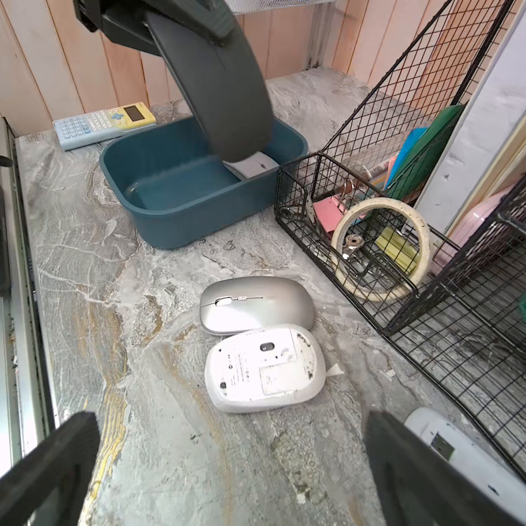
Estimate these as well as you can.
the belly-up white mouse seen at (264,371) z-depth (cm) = 23.6
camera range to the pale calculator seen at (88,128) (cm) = 50.4
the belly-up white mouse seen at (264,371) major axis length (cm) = 9.7
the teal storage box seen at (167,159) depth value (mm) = 424
